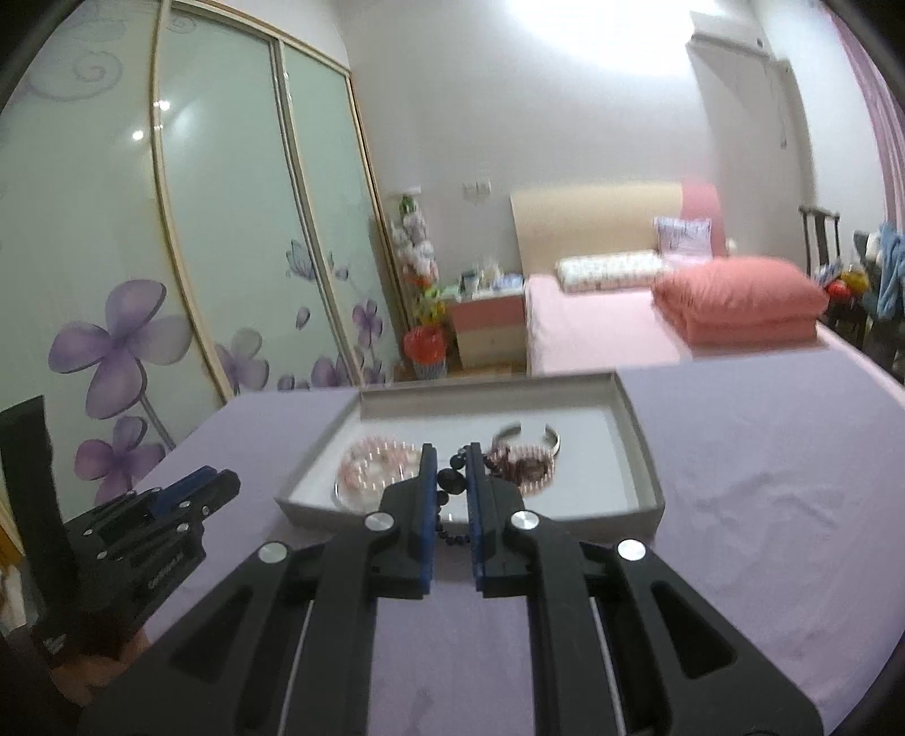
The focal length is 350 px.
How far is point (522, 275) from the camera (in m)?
2.169
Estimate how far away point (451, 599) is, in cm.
20.2
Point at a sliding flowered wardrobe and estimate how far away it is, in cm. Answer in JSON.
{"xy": [196, 251], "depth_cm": 84.0}
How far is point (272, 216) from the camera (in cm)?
121.4
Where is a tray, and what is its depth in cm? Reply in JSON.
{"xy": [604, 491], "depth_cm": 25.8}
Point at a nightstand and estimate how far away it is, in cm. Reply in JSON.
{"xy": [488, 323], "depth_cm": 204.4}
